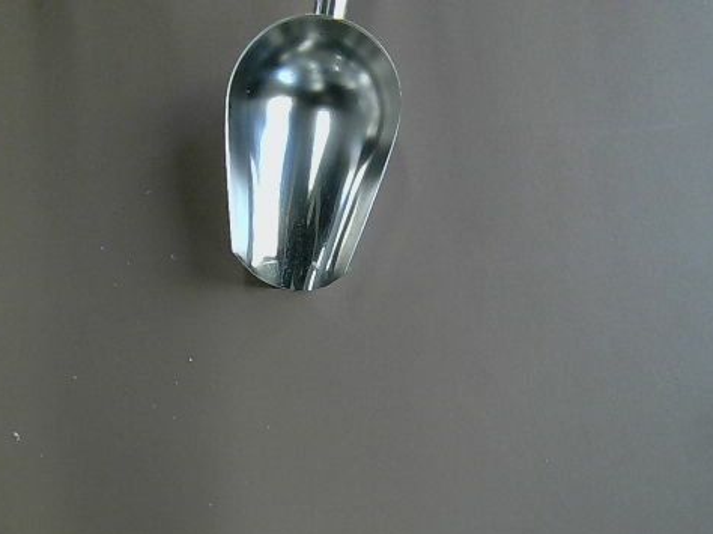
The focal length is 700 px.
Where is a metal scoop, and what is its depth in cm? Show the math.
Pixel: (313, 89)
Opposite edges: (227, 145), (391, 145)
Apparent size = 391 − 227 = 164 px
True size ≈ 9.2 cm
Depth = focal length × true size ÷ apparent size = 700 × 9.2 ÷ 164 = 39.3 cm
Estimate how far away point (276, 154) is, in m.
0.40
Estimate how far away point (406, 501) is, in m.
0.41
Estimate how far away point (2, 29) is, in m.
0.43
